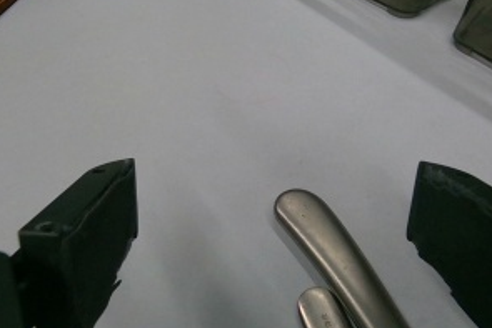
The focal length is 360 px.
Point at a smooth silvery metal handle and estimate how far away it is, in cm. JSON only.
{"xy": [311, 223], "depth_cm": 12.6}
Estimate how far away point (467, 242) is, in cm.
7.4
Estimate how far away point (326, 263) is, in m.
0.118
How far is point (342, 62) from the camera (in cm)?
18.2
